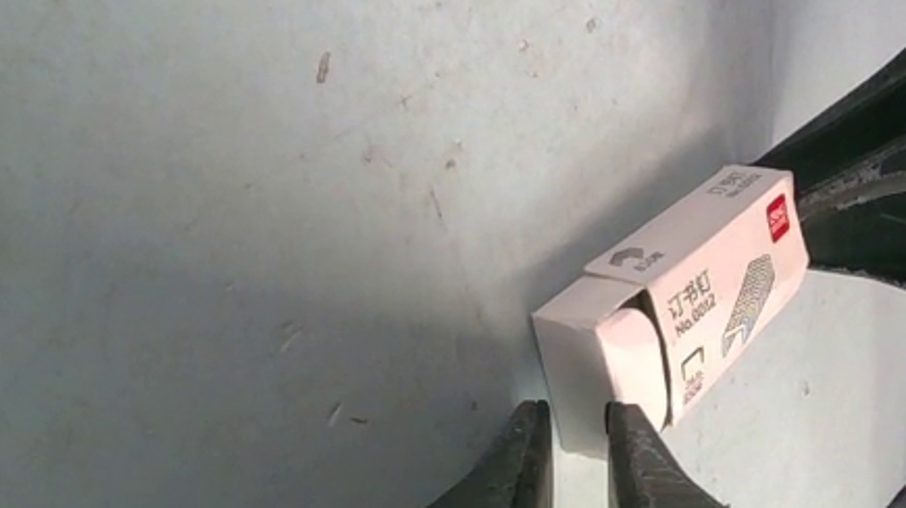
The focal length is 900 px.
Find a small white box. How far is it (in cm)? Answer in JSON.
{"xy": [650, 323], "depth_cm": 15.1}
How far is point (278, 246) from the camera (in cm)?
10.9
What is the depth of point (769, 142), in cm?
22.1
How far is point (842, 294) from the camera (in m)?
0.275
